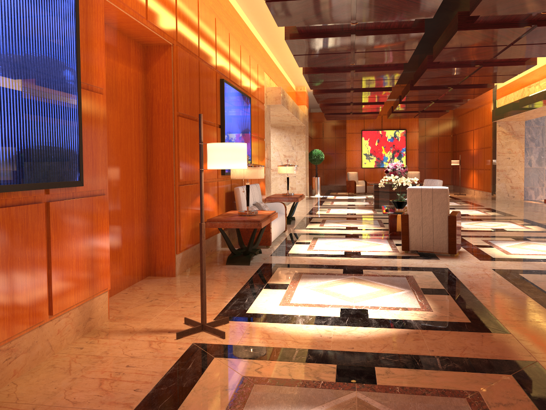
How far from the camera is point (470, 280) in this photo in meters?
5.17

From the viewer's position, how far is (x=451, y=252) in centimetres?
643

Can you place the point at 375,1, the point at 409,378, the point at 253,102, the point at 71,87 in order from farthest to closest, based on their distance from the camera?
the point at 253,102 → the point at 375,1 → the point at 71,87 → the point at 409,378

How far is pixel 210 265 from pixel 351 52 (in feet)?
15.8

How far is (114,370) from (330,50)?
6757 mm

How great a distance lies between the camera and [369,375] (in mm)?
2846

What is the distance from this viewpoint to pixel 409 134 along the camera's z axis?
21368mm

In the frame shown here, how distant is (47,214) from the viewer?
3092 mm

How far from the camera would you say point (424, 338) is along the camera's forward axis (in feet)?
11.3

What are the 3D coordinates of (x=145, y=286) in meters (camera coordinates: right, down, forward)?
(-1.36, 1.06, 5.02)

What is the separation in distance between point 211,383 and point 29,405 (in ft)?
3.19

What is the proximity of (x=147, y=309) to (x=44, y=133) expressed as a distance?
1.91m

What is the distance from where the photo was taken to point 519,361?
3019mm

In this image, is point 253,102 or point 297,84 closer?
point 253,102

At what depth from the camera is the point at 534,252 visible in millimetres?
6757

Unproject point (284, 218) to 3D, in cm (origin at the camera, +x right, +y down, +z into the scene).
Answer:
(21, 59, 865)

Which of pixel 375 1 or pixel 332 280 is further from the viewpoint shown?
pixel 375 1

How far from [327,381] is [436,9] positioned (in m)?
5.16

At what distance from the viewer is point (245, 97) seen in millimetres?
8594

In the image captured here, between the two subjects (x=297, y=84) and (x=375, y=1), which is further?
(x=297, y=84)

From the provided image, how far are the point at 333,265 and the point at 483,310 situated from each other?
2.16 metres

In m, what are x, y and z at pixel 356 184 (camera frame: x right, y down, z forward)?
(3.79, -0.07, 21.31)

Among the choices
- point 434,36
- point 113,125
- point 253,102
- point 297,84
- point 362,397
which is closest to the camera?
point 362,397
